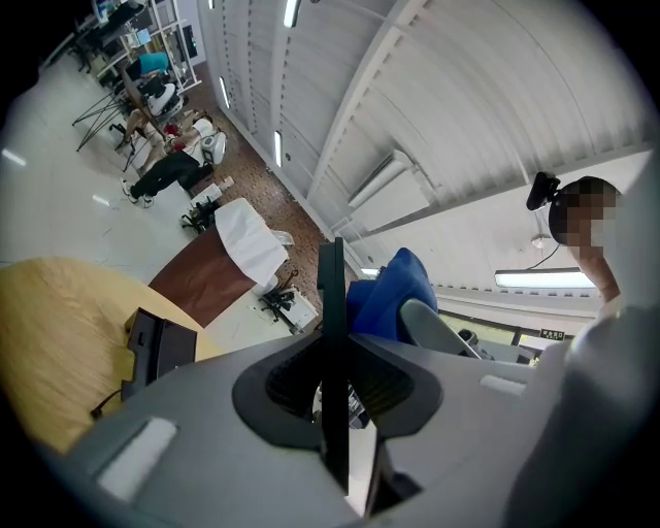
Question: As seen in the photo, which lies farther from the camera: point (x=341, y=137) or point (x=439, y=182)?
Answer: point (x=341, y=137)

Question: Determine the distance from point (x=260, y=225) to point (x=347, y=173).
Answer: 2.54 m

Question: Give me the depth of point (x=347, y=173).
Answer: 2.71 m

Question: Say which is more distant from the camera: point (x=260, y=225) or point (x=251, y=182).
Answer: point (x=251, y=182)

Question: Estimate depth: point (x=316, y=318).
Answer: 4.01 m

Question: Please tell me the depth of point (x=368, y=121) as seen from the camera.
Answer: 1.63 m

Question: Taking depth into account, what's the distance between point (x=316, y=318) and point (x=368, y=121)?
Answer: 4.26 m

